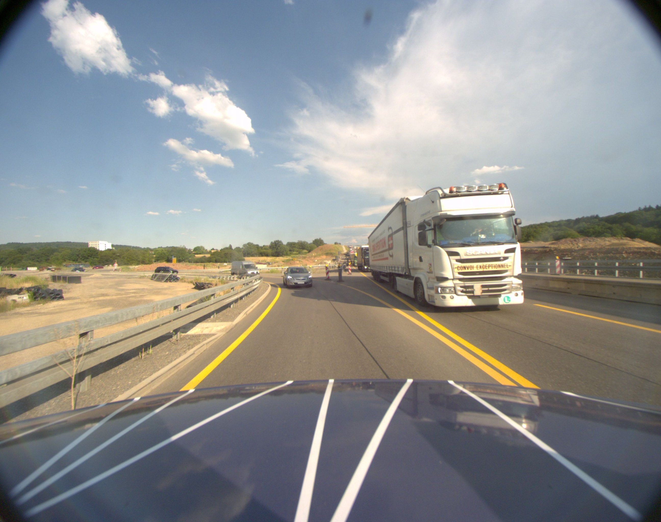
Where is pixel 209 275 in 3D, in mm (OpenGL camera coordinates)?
(-19962, -1961, -37936)

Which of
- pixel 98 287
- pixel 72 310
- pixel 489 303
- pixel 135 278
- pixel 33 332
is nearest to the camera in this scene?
pixel 489 303

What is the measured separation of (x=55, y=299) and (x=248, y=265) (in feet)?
64.4

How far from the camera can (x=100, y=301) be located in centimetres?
1991

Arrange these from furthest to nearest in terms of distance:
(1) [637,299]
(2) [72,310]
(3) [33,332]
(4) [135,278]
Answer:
(4) [135,278] > (2) [72,310] > (3) [33,332] > (1) [637,299]

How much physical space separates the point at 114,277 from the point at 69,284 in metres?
11.5

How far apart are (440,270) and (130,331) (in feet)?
22.9

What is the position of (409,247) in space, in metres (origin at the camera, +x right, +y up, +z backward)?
(2.88, 0.60, -8.58)

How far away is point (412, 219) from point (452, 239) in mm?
1732

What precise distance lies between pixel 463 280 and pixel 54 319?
18.8 m

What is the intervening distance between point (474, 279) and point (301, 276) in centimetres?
1077

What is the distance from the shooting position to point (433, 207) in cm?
679

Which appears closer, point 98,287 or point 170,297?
point 170,297

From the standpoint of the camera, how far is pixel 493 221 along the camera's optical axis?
6492mm

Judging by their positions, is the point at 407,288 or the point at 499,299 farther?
the point at 407,288

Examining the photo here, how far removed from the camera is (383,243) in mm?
13662

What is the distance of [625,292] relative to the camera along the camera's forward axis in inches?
283

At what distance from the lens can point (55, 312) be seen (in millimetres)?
14451

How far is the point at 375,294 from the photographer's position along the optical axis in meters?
11.8

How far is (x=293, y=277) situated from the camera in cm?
1531

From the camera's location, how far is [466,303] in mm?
6484

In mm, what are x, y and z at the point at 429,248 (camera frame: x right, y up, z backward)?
(3240, 515, -7719)

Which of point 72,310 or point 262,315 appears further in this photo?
point 72,310
